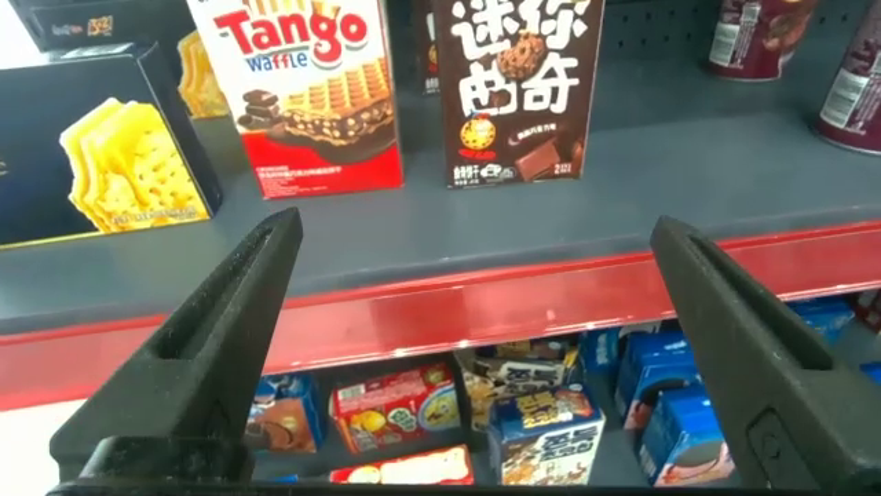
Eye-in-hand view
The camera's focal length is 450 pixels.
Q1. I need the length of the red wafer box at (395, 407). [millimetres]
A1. About 154 mm

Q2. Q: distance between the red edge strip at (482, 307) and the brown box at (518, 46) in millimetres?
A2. About 146 mm

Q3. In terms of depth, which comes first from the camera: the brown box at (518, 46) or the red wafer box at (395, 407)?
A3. The brown box

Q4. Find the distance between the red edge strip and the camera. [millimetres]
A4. About 247 mm

